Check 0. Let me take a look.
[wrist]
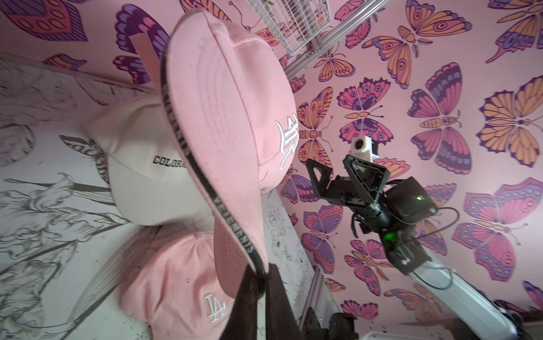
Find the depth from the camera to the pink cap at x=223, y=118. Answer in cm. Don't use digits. Eight centimetres.
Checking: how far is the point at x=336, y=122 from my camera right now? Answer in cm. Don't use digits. Seventy-four centimetres.
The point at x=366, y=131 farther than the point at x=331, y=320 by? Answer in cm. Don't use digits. Eighteen centimetres.
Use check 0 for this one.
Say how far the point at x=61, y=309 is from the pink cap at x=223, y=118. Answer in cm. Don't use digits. Thirty-one centimetres.
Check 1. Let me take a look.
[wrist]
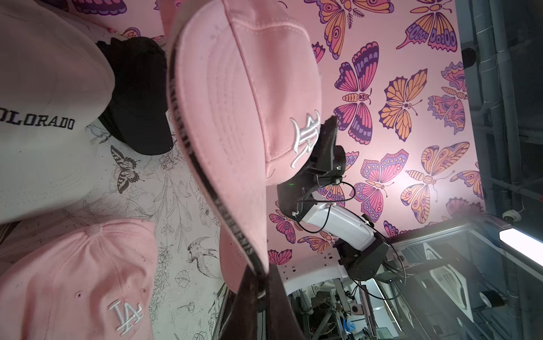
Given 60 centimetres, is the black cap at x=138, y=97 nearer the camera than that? Yep.
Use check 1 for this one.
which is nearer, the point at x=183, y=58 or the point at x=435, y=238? The point at x=183, y=58.
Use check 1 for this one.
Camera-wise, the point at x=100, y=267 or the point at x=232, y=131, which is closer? The point at x=232, y=131.
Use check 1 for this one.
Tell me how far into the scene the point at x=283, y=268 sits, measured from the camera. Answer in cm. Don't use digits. Fifty-five centimetres.
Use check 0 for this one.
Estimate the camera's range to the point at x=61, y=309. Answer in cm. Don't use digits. Twenty-two centimetres.
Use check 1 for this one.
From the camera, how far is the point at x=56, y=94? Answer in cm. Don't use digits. Twenty-two centimetres.
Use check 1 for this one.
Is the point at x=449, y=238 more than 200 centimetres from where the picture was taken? Nope.
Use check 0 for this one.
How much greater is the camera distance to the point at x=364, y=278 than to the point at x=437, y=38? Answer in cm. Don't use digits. Sixteen centimetres.
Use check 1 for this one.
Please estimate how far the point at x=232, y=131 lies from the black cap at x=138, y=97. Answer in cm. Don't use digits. Thirty-eight centimetres.
